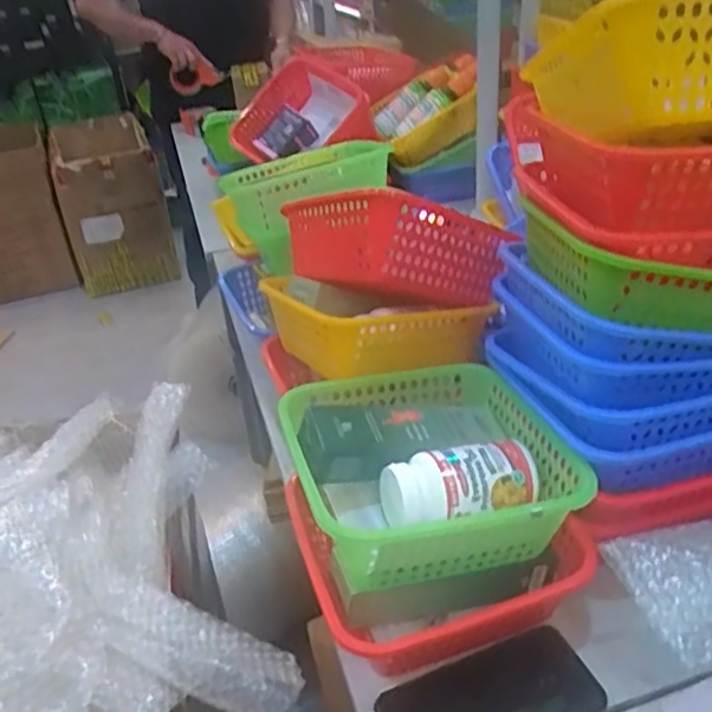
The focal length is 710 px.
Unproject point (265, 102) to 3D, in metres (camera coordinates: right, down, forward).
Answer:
(-0.190, -0.533, 1.486)

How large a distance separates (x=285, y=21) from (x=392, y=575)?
1.957 meters

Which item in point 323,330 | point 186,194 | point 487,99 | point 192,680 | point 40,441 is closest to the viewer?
point 192,680

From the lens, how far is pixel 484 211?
124.6 cm

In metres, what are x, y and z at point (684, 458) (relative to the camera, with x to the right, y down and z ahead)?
(0.269, 0.084, 0.581)

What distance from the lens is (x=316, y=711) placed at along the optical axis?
129.5cm

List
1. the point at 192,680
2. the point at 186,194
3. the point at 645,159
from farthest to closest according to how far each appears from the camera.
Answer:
the point at 186,194 → the point at 192,680 → the point at 645,159

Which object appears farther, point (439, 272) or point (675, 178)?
point (439, 272)

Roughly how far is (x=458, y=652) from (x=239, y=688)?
180 mm

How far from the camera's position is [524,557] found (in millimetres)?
573

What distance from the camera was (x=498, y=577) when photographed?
598mm

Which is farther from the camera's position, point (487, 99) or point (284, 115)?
point (284, 115)

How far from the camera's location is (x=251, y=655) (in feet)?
1.809

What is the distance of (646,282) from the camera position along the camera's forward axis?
526mm

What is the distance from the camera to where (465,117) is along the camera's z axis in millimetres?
1409

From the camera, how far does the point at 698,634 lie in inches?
18.55

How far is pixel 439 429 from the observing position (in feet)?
2.118

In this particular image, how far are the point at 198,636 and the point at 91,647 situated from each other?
0.323 feet

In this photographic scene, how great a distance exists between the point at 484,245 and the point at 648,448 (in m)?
0.288

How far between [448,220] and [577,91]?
0.647 feet

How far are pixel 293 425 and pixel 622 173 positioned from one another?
0.334 metres

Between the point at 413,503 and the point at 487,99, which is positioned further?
the point at 487,99

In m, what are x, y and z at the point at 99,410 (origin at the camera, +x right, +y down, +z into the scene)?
(-0.299, 0.064, 0.825)
